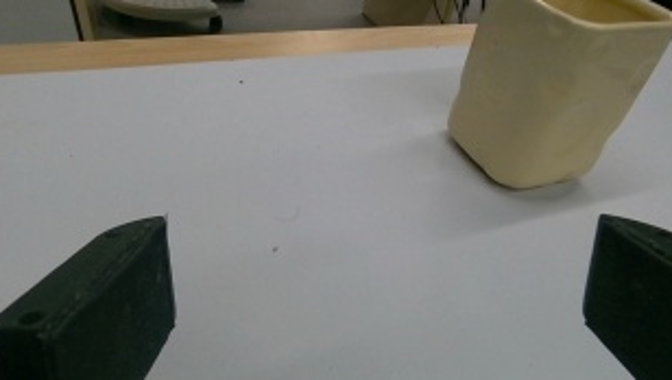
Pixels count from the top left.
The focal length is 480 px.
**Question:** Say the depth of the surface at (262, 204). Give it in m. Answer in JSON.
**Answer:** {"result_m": 0.265}

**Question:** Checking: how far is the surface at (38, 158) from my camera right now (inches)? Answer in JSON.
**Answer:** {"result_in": 10.7}

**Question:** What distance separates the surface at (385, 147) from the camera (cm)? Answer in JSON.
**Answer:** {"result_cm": 32.2}

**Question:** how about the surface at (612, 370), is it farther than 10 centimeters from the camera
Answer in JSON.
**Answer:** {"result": true}

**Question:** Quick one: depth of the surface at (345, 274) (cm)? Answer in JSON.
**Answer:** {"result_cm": 23.3}

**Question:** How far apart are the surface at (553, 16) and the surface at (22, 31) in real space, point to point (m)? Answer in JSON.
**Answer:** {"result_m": 1.316}

